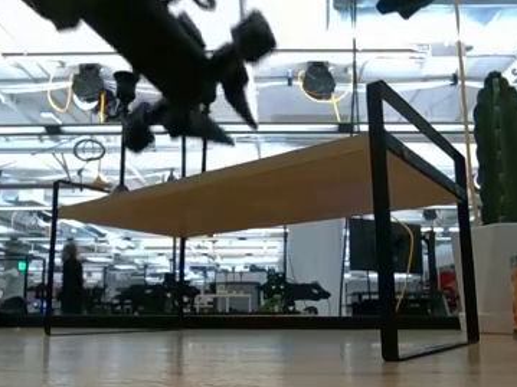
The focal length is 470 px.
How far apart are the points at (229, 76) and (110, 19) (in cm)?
11.9
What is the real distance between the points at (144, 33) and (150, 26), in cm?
0.8
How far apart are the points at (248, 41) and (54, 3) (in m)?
0.158
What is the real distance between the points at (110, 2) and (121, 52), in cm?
4.5
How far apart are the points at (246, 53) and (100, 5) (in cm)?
12.6
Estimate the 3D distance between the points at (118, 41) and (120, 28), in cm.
1.3
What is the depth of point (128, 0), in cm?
37.5
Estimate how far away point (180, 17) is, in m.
0.459
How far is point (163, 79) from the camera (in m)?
0.429
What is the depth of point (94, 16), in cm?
37.5
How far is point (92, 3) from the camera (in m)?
0.366
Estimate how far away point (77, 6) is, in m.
0.361
